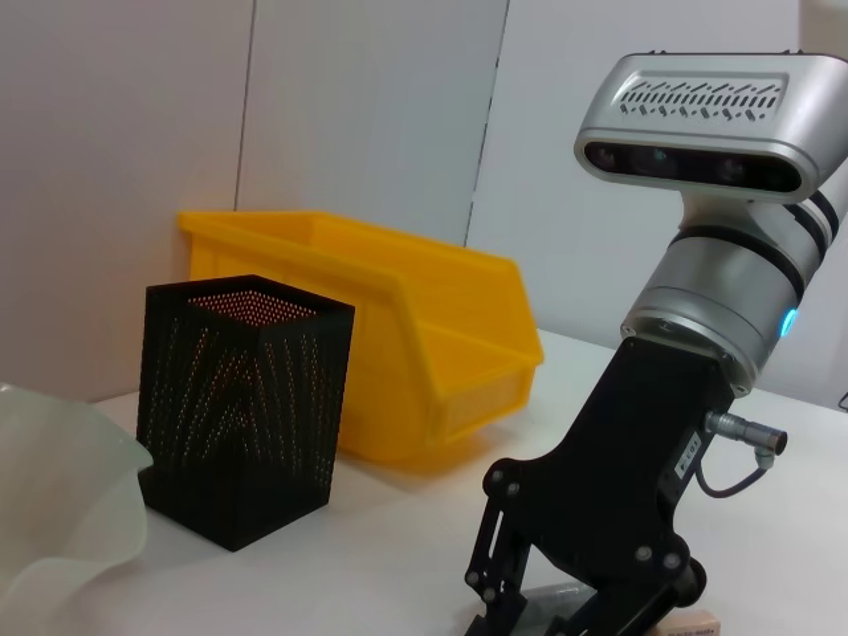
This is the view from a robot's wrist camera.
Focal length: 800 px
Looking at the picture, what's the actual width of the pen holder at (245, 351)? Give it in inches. 3.8 inches
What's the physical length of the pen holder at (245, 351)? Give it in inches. 5.6 inches
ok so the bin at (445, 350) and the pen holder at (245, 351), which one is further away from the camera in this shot The bin
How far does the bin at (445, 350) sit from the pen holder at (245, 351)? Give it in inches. 9.8 inches
